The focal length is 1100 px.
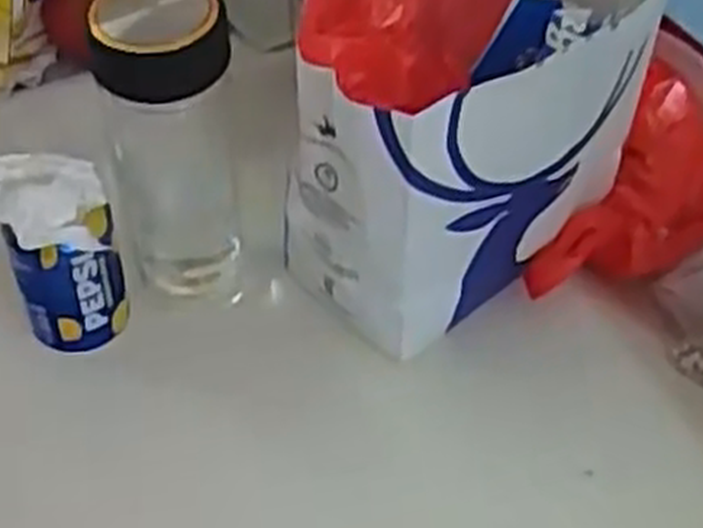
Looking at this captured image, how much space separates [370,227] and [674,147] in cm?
29.9

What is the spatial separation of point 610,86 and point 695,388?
21.8cm

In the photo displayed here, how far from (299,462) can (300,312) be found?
0.360 ft

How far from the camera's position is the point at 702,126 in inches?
32.77

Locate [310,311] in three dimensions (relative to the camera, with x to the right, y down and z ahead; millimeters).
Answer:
(-27, 32, 735)

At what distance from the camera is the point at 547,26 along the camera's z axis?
61.2 cm

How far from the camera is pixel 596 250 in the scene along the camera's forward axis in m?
0.761

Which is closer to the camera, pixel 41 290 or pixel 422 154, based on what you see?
pixel 422 154

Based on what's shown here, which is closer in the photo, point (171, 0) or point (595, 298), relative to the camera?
point (171, 0)

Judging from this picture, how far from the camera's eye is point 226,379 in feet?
2.314

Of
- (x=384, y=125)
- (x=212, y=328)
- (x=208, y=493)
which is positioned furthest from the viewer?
(x=212, y=328)

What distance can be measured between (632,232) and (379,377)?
207 mm

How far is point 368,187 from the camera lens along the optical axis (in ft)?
2.002

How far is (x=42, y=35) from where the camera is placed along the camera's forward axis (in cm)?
81.9

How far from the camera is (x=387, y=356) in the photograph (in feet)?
2.343

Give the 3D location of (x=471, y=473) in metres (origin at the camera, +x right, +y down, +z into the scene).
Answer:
(0.071, 0.124, 0.650)

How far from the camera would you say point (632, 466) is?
26.03 inches

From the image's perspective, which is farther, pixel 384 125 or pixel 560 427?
pixel 560 427

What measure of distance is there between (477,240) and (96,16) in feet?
0.838

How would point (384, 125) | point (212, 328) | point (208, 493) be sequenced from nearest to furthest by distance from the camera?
point (384, 125), point (208, 493), point (212, 328)

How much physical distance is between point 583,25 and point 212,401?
0.316 metres

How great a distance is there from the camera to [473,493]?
2.106 ft

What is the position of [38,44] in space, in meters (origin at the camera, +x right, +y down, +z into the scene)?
(-0.232, -0.162, 0.813)
